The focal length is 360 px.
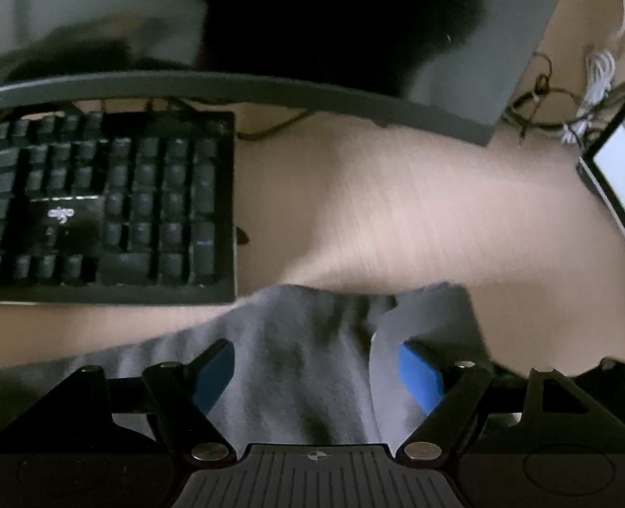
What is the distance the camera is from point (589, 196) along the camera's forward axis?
1.396 feet

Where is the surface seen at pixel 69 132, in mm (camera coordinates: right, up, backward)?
(-164, 82, -193)

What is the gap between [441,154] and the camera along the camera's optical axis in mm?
358

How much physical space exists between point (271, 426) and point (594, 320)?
342 millimetres

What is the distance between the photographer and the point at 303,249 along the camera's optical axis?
9.96 inches

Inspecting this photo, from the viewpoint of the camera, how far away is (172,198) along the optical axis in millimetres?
200

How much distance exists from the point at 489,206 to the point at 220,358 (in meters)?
0.313

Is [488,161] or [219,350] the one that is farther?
[488,161]

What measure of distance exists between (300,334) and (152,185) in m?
0.124

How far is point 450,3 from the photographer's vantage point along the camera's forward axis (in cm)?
15.4

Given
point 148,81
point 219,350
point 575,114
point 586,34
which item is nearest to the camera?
point 219,350

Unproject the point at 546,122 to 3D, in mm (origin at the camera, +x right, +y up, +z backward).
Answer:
(361, 205, -445)

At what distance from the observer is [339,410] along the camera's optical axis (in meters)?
0.181

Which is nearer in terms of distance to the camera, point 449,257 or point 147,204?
point 147,204

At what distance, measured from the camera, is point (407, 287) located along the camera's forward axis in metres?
0.257

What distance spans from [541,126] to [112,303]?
576mm

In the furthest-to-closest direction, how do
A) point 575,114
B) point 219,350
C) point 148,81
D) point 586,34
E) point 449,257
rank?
point 575,114 > point 586,34 > point 449,257 > point 148,81 > point 219,350

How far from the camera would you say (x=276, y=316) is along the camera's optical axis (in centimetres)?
20.6

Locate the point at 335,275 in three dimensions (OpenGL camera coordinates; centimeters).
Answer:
(1.6, -1.4, -24.7)

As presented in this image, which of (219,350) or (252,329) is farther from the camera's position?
(252,329)

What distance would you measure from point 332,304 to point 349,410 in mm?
66

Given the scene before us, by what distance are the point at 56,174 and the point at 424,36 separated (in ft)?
0.774

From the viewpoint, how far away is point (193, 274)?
0.626ft
